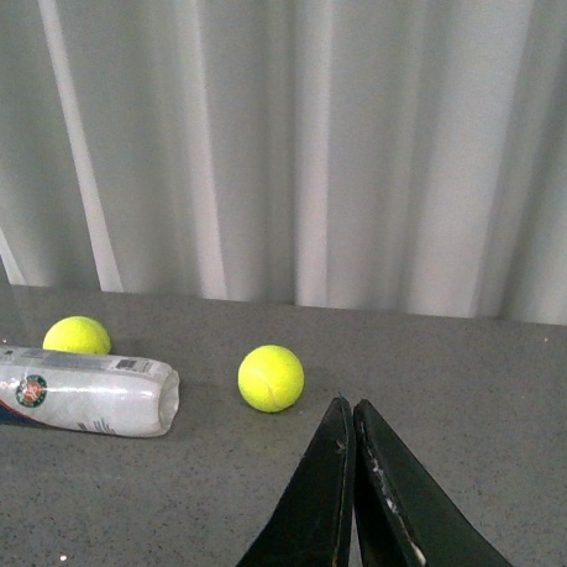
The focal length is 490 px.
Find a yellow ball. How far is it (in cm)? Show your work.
Location: (269, 371)
Edge pixels: (271, 345), (271, 411)
Size in the image = 411 - 345 = 66 px
Actual size ≈ 6.8 cm
Distance from the camera = focal length * actual size / size in the image = 490 * 6.8 / 66 = 50.5 cm
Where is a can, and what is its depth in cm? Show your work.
Location: (124, 395)
Edge pixels: (53, 426), (61, 352)
Size in the image = sqrt((61 - 53)^2 + (426 - 352)^2) = 74 px
Actual size ≈ 7.0 cm
Distance from the camera = focal length * actual size / size in the image = 490 * 7.0 / 74 = 46.4 cm
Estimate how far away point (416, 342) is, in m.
0.640
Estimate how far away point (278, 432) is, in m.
0.495
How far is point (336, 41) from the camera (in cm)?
52.2
